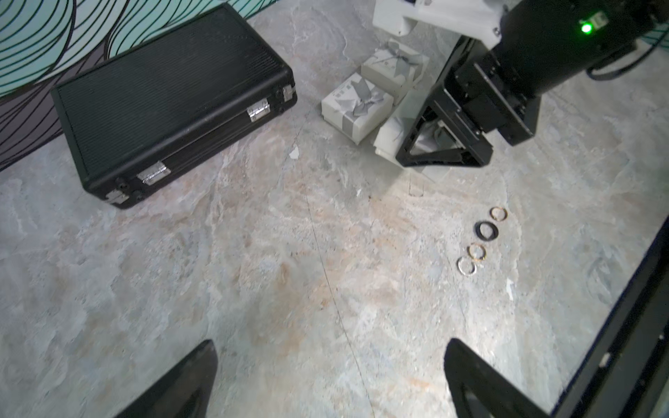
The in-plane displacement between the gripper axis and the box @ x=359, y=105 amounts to forty millimetres to the right and sixty-six millimetres up.
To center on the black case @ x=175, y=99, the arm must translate left.
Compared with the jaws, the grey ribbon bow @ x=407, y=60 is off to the right.
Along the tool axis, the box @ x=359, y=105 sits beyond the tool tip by two hundred ninety-two millimetres.
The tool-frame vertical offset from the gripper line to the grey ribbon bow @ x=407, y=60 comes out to one hundred twenty-one millimetres up.
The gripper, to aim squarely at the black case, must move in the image up.
